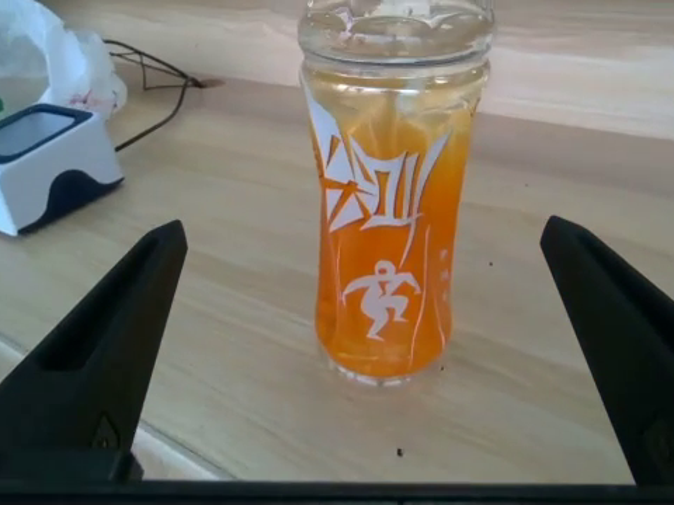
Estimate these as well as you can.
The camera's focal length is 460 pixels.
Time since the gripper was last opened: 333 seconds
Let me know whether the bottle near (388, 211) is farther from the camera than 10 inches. nope
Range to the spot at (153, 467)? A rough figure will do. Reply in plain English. Its depth is about 9 inches.
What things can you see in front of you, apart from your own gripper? I can see a bottle with orange contents, a white and black device, a dark cable and a whitish plastic bag on a pale wooden surface.
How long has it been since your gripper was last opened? It has been 333 seconds since my gripper was last opened.
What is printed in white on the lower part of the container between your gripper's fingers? A white stylised human figure is printed there.
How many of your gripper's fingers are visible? Two of my gripper's fingers are visible.
